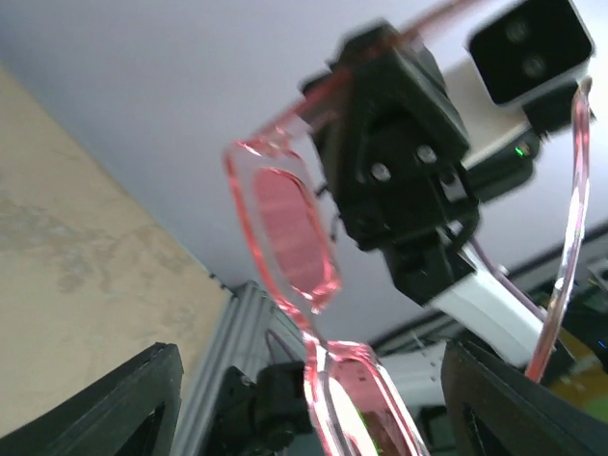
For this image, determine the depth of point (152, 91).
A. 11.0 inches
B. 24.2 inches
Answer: B.
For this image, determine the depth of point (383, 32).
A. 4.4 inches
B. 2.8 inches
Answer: A.
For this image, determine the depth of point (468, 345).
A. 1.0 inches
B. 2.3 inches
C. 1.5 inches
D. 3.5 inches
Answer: D.
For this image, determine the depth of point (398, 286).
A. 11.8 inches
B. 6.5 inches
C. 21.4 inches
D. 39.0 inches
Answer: A.
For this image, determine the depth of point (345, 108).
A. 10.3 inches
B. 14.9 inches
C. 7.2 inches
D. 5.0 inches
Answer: D.
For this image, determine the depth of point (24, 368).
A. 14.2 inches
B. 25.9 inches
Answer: A.
